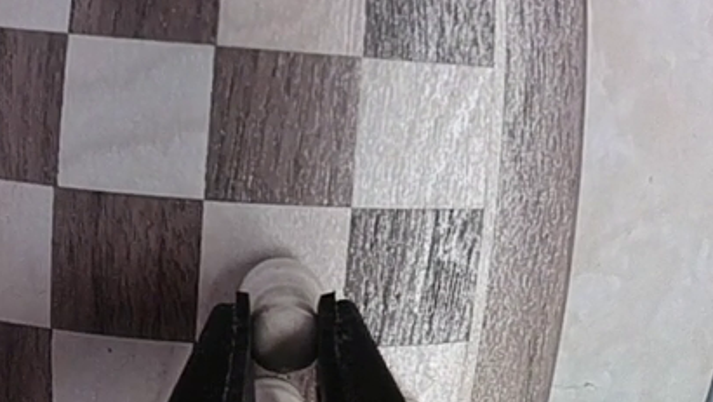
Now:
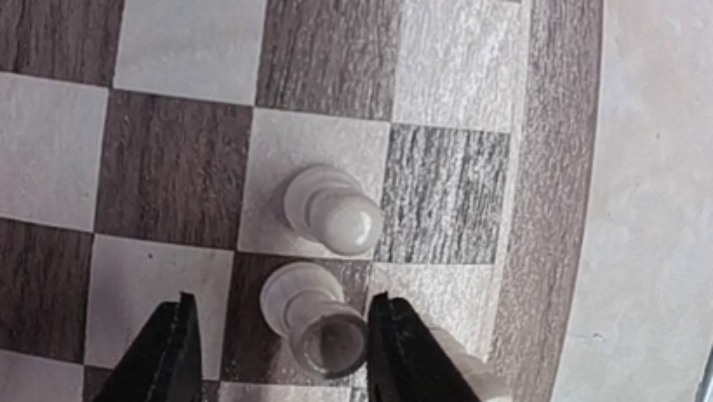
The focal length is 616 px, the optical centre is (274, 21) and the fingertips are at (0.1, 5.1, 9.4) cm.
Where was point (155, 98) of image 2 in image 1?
[101, 195]
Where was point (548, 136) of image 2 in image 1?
[526, 207]
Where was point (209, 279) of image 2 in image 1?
[169, 371]
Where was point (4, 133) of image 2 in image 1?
out of view
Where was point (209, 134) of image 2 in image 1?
[159, 230]
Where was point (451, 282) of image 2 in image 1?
[423, 362]
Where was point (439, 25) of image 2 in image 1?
[402, 100]
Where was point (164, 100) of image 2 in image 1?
[110, 196]
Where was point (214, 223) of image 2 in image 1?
[170, 317]
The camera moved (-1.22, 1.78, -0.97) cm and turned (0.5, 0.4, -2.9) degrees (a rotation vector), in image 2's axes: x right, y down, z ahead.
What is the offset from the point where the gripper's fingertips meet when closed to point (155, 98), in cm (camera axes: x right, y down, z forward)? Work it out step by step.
Match in image 1: (101, 195)
Lens distortion: too large to triangulate
Depth by eye ≈ 12.4 cm
Right of the camera = (x - centre x) × depth / focal length = (155 - 274) × 12.4 / 616 = -2.4 cm
Down from the camera = (y - centre y) × depth / focal length = (98 - 21) × 12.4 / 616 = 1.6 cm
Offset = (right, down, depth) - fingertips = (-2.4, 1.6, 12.4) - (0.1, 5.1, 9.4) = (-2.5, -3.5, 3.0) cm
Between the fingers? no
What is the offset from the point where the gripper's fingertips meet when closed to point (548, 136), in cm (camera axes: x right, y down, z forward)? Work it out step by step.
Match in image 1: (526, 207)
Lens distortion: too large to triangulate
Depth by eye ≈ 13.4 cm
Right of the camera ≈ 6.5 cm
Down from the camera ≈ 2.7 cm
Offset = (right, down, depth) - fingertips = (6.5, 2.7, 13.4) - (0.1, 5.1, 9.4) = (6.4, -2.4, 4.0) cm
Between the fingers? no
